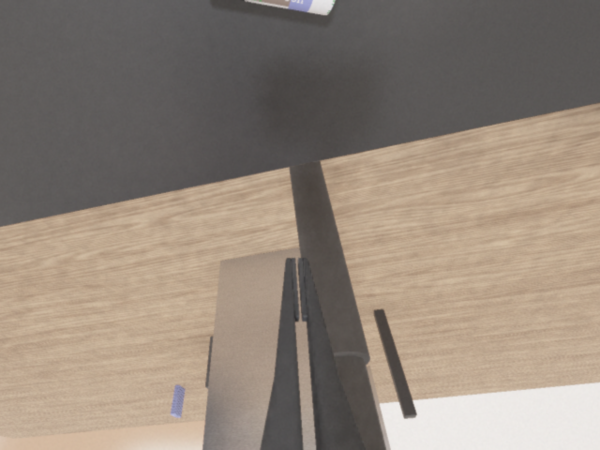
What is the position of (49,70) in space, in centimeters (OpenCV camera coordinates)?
(-14.8, -9.1, 16.5)

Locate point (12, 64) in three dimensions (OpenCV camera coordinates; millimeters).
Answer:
(-166, -93, 160)

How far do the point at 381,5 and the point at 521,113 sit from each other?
0.131 m

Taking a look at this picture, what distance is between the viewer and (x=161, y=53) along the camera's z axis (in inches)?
6.59

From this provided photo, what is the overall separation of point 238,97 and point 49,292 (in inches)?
72.56

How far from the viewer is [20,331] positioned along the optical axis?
5.628 feet

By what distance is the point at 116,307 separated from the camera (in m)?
1.621

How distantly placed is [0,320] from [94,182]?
85.86 inches

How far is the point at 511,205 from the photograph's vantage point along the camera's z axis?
1.332 meters

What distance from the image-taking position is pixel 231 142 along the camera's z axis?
214 mm

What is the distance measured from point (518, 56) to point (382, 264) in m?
1.418

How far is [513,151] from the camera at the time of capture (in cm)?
112.6

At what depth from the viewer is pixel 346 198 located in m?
1.200

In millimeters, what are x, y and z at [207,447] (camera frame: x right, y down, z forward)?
(-287, 684, 909)

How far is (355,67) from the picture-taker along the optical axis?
188 mm

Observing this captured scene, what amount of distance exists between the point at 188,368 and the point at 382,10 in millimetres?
2728

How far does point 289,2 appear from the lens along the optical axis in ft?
0.449

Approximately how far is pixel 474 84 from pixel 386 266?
56.36 inches
